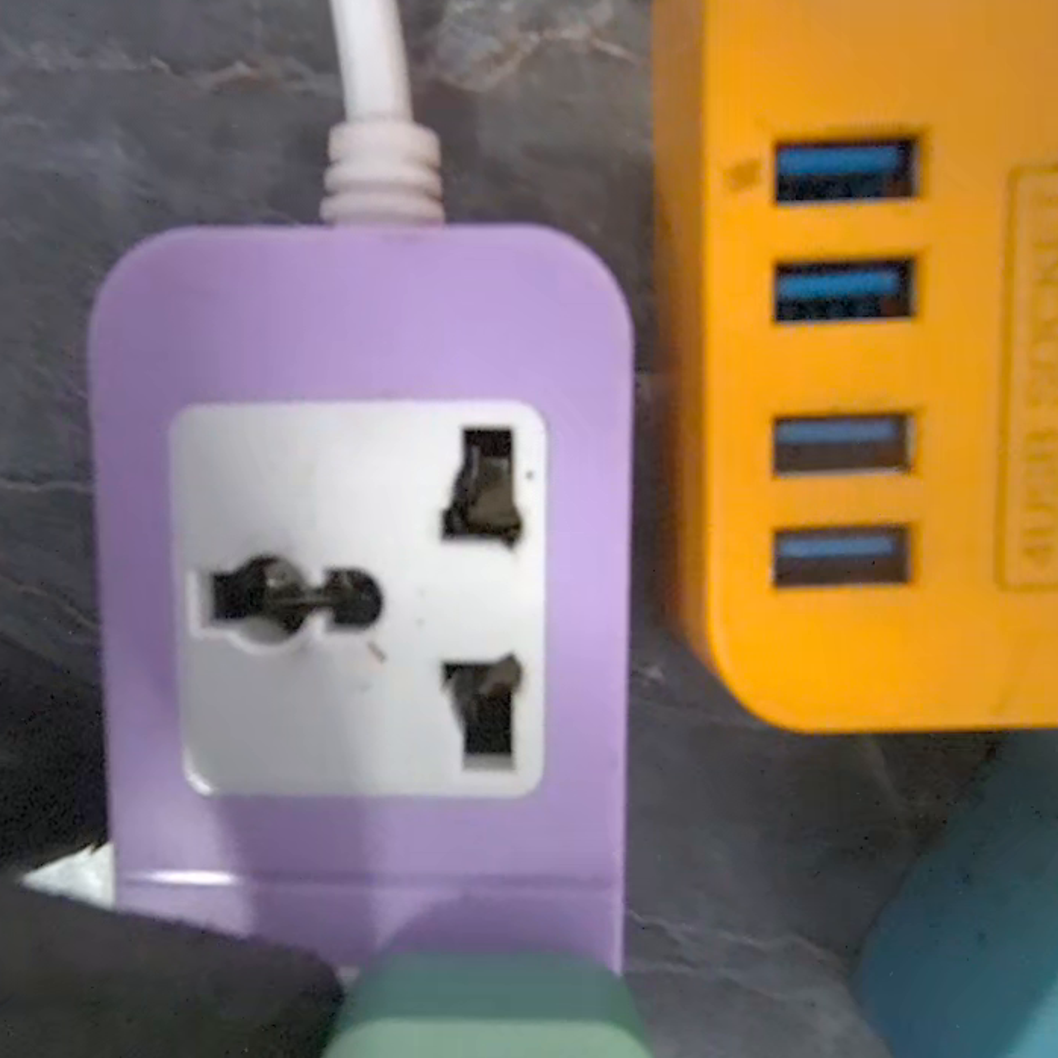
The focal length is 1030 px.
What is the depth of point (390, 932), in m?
0.095
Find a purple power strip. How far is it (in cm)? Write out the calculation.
Position in the image: (235, 311)
Edge pixels: (100, 597), (628, 597)
Span in the image = 628 - 100 = 528 px
True span ≈ 4.7 cm
Distance from the camera = focal length * true span / span in the image = 1030 * 4.7 / 528 = 9.2 cm
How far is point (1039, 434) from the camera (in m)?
0.089
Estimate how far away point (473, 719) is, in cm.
9.4
